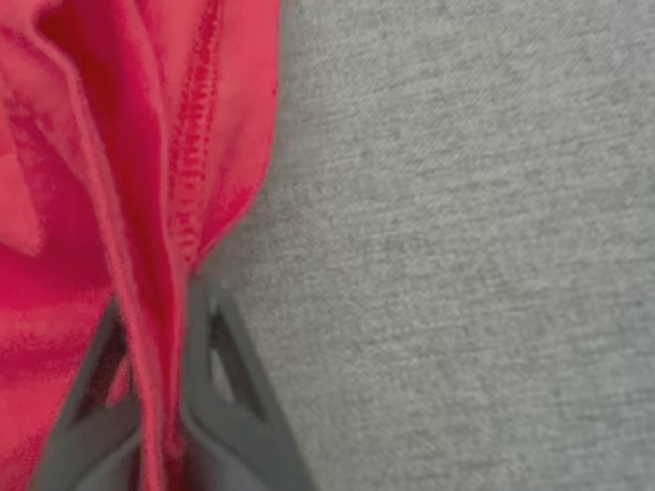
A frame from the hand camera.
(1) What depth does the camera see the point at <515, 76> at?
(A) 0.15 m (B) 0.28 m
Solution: A
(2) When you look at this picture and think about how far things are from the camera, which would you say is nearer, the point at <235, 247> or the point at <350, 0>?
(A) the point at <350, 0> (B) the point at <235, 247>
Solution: B
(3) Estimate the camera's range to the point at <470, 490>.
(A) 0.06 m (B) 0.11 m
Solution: B
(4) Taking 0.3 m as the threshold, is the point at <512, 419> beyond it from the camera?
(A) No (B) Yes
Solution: A
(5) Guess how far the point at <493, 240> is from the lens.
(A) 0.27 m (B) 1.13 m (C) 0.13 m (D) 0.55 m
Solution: C
